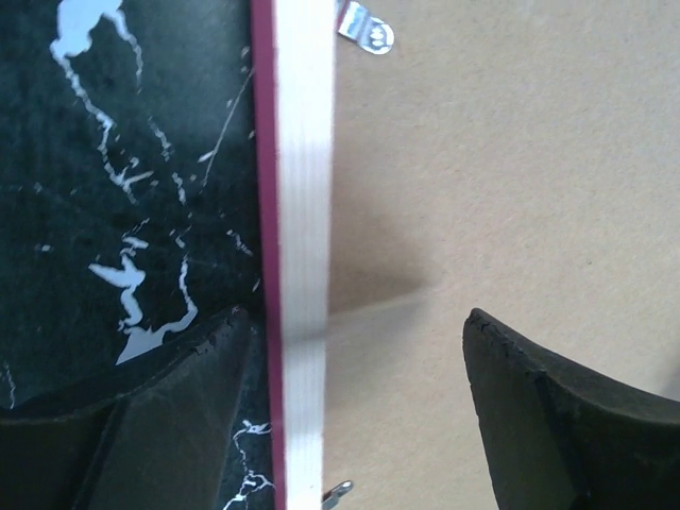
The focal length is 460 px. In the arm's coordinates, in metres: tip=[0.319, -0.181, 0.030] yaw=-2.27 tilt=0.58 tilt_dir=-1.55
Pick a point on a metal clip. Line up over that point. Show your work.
Metal clip: at (362, 29)
Going straight down, the gripper lands at: (346, 303)
Error right in the picture ≈ 0.006 m
Error up in the picture ≈ 0.082 m
Picture right, in the arm's axes = (cos(yaw), sin(yaw)) = (cos(-2.27), sin(-2.27)) = (-0.644, -0.765)
Picture up, in the arm's axes = (-sin(yaw), cos(yaw)) = (0.765, -0.644)
Move = error right × picture right + error up × picture up = 0.006 × (-0.644, -0.765) + 0.082 × (0.765, -0.644) = (0.059, -0.057) m
Goal = tip + move = (0.319, -0.181) + (0.059, -0.057) = (0.378, -0.238) m
Distance to move = √(0.059² + (-0.057)²) = 0.082 m
Lined up before moving (within 0.02 m)? 0.082 ≥ 0.02, so no
